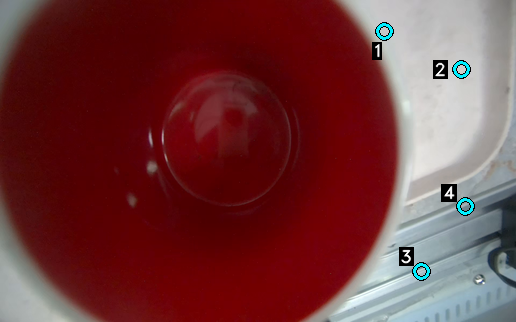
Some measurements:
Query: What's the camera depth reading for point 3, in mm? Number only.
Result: 164
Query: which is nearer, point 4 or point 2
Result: point 2
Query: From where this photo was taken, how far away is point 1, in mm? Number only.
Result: 108
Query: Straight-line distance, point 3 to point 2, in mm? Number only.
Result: 156
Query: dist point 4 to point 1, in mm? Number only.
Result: 153
